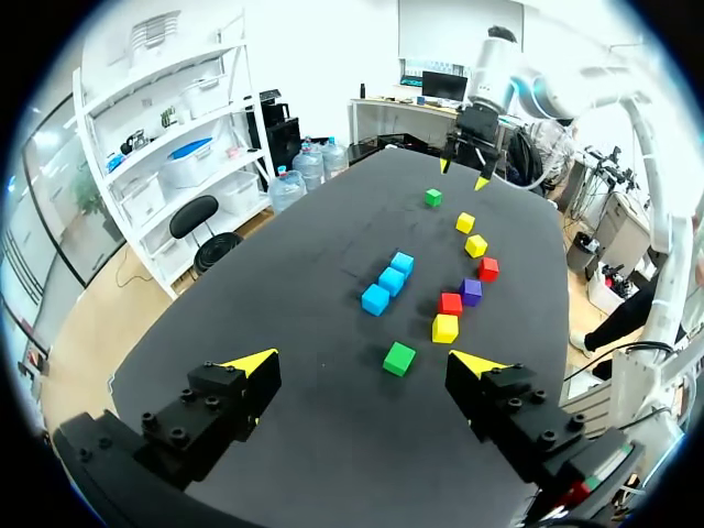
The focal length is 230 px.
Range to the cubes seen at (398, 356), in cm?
27.1 centimeters.
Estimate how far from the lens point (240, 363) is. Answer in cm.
8.1 centimeters.
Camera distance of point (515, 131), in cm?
91.8 centimeters.
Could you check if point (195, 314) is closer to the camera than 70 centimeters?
Yes.
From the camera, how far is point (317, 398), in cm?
26.0 centimeters.
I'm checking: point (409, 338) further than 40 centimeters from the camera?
No.
